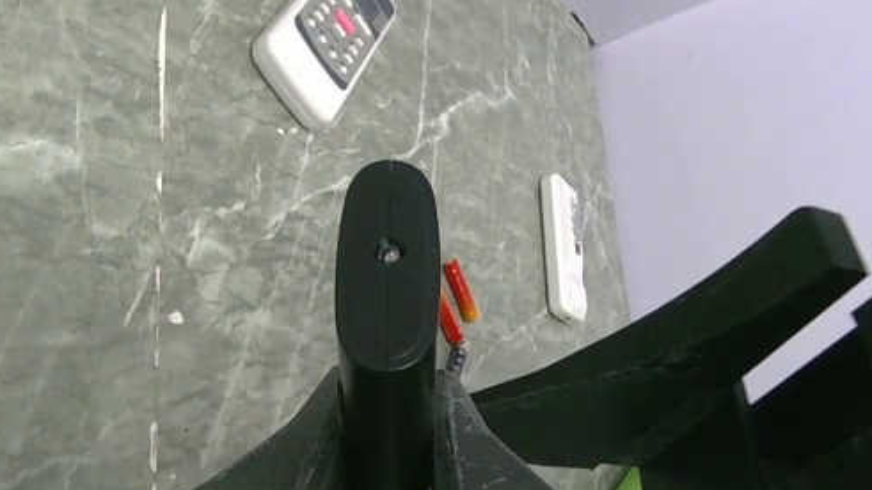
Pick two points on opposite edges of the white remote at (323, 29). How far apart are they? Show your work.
True span ~ 5.5 cm
Endpoints: (289, 0), (365, 65)
Apparent span = sqrt((365 - 289)**2 + (65 - 0)**2) = 100 px
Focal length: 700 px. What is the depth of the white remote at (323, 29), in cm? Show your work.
Distance from the camera = focal length * true span / apparent span = 700 * 5.5 / 100 = 38.5 cm
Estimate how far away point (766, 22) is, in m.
0.783
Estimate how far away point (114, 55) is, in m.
0.277
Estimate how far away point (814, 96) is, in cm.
74.2
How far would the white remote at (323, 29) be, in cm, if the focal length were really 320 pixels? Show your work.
Distance from the camera = focal length * true span / apparent span = 320 * 5.5 / 100 = 17.6 cm
